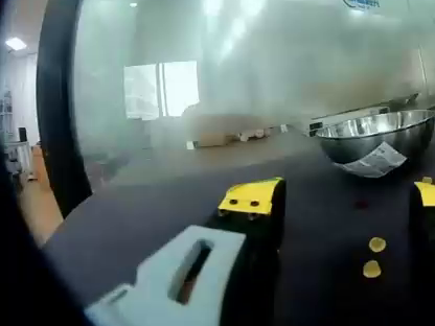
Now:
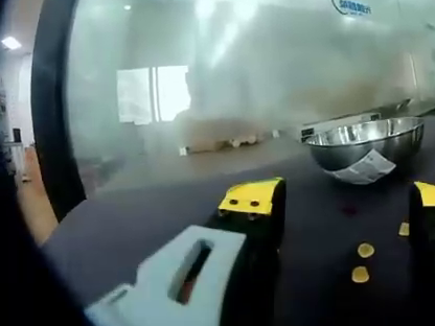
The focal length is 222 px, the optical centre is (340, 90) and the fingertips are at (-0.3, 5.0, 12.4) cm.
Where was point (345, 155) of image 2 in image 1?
[355, 147]
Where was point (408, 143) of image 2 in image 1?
[419, 135]
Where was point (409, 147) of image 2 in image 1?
[420, 140]
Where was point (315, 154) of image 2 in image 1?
[324, 146]
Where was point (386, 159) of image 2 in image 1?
[397, 151]
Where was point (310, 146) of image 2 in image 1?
[319, 139]
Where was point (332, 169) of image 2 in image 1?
[342, 162]
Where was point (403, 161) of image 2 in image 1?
[413, 154]
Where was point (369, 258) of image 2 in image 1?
[380, 253]
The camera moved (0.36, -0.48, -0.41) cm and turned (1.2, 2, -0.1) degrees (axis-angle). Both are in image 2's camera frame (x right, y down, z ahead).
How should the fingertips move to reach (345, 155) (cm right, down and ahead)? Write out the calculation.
Same point in image 1: (355, 147)
Lens distortion: small
Without the rotation = (355, 147) rotated by (-1.2, -2, 0.1) degrees = (347, 152)
Shift in y = 152 - 155 = -3 px, too small to triangulate
Depth ≈ 29.0 cm
Right of the camera ≈ 0.7 cm
Down from the camera ≈ 8.7 cm
Offset = (right, down, depth) - fingertips = (0.7, 8.7, 29.0) - (-0.3, 5.0, 12.4) = (1.0, 3.7, 16.6) cm
Between the fingers? no
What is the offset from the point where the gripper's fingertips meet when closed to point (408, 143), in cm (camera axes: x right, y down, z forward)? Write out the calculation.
Same point in image 1: (419, 135)
Lens distortion: small
Without the rotation = (419, 135) rotated by (-1.2, -2, 0.1) degrees = (411, 139)
Shift in y = 139 - 143 = -4 px, too small to triangulate
Depth ≈ 30.0 cm
Right of the camera ≈ 9.7 cm
Down from the camera ≈ 7.6 cm
Offset = (right, down, depth) - fingertips = (9.7, 7.6, 30.0) - (-0.3, 5.0, 12.4) = (10.0, 2.6, 17.6) cm
Between the fingers? no
